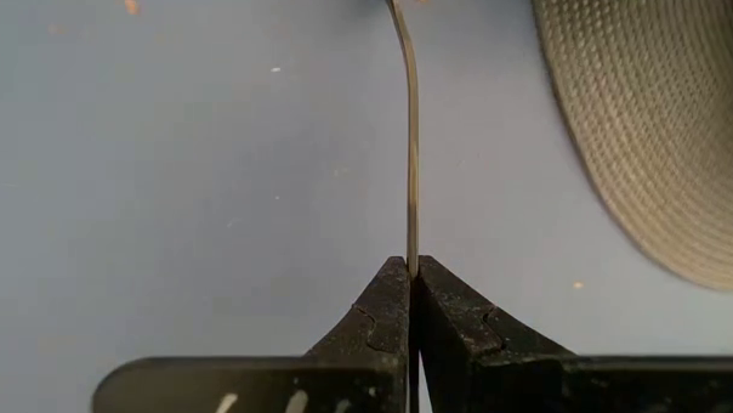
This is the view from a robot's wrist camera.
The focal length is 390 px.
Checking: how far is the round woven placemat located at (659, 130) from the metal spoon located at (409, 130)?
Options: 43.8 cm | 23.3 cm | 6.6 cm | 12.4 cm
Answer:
12.4 cm
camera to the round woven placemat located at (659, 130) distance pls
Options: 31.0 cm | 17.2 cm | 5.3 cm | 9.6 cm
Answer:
17.2 cm
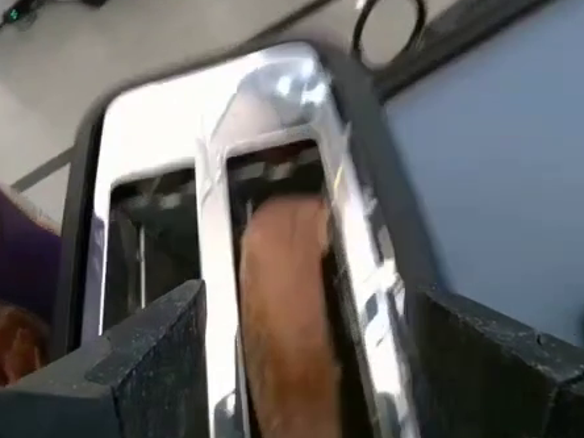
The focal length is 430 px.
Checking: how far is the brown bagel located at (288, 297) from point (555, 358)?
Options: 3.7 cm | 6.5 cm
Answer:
6.5 cm
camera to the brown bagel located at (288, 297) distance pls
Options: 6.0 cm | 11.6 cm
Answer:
11.6 cm
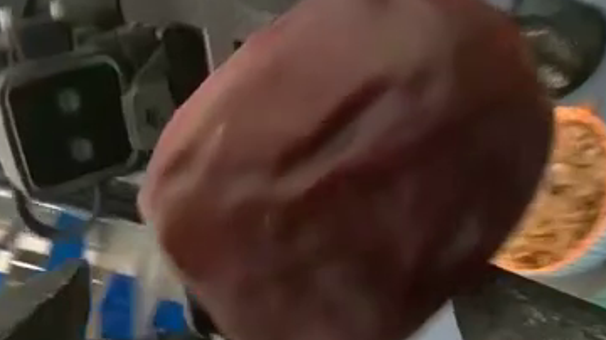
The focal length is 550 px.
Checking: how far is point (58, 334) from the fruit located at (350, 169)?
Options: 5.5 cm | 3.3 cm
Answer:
5.5 cm
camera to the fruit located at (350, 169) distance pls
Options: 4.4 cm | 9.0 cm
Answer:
9.0 cm
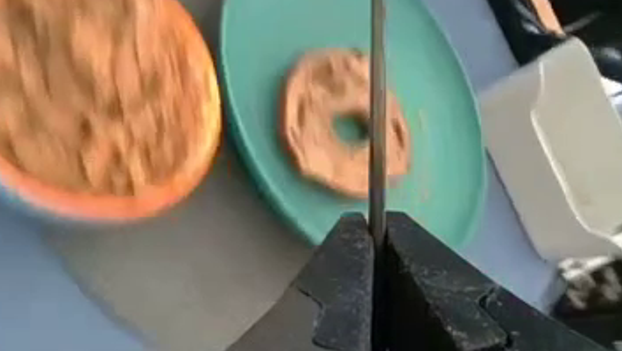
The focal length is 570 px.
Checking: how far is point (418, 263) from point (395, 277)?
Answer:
0.4 cm.
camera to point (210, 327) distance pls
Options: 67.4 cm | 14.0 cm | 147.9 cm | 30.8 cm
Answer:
30.8 cm
